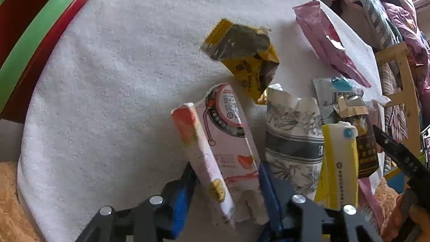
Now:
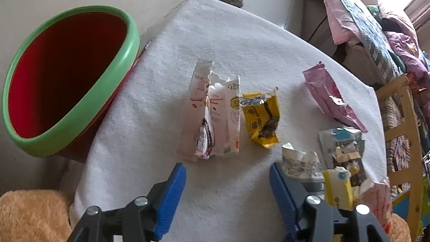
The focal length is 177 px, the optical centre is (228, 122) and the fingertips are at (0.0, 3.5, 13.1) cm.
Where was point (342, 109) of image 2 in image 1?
[342, 54]
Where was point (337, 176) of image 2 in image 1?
[342, 133]
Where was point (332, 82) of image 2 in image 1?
[329, 23]
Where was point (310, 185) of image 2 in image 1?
[305, 146]
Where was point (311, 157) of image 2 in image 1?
[309, 106]
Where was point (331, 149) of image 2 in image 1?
[329, 102]
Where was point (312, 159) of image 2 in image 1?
[311, 108]
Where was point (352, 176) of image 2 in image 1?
[359, 137]
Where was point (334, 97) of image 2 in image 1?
[332, 40]
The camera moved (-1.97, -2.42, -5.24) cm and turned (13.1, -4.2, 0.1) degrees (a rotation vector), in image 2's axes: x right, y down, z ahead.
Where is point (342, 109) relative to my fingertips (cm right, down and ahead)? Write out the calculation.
Match in image 1: (342, 54)
Lens distortion: too large to triangulate
Depth by eye ~ 23.4 cm
Right of the camera ~ 17.7 cm
Down from the camera ~ -2.0 cm
From the fingertips = (right, down, depth) - fingertips = (17.7, -2.0, 23.4) - (0.0, 3.5, 13.1) = (17.7, -5.5, 10.3) cm
Is that point where the fingertips would close? no
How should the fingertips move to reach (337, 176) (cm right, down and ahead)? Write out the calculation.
Match in image 1: (342, 133)
Lens distortion: too large to triangulate
Depth by eye ~ 17.0 cm
Right of the camera ~ 12.7 cm
Down from the camera ~ 6.3 cm
From the fingertips = (right, down, depth) - fingertips = (12.7, 6.3, 17.0) - (0.0, 3.5, 13.1) = (12.7, 2.8, 3.9) cm
Is that point where the fingertips would close? no
